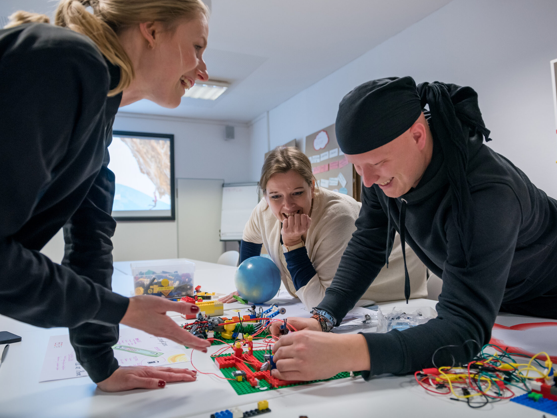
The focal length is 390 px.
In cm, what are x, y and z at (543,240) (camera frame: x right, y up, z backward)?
(77, -9, -113)

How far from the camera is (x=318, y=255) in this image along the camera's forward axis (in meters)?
1.85

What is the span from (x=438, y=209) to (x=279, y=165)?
0.95 m

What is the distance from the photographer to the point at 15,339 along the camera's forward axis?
4.25 ft

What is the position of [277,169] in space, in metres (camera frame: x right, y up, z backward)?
(0.00, 0.18, -1.86)

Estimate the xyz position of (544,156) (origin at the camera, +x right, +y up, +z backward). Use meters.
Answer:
(1.85, 0.37, -2.70)

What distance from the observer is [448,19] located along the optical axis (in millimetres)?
3388

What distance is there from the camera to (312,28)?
3829 millimetres

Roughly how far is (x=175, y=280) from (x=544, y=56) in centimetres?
283

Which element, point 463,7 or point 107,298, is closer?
point 107,298

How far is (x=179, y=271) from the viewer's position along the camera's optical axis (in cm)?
206

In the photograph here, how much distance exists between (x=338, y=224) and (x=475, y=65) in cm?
225

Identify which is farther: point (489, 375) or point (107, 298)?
point (489, 375)

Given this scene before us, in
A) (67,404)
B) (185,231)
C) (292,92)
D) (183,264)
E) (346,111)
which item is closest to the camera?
(67,404)

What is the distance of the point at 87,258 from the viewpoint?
0.99 meters

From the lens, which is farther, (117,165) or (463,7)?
(117,165)

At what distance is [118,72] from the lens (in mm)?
780

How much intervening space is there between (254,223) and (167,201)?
15.2 feet

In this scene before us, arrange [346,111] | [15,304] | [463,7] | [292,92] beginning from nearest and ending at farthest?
[15,304], [346,111], [463,7], [292,92]

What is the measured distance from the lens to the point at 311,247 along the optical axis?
6.22 feet

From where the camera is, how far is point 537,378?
0.82 metres

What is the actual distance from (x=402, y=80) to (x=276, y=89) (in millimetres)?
4750

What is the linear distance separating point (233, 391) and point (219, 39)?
12.5ft
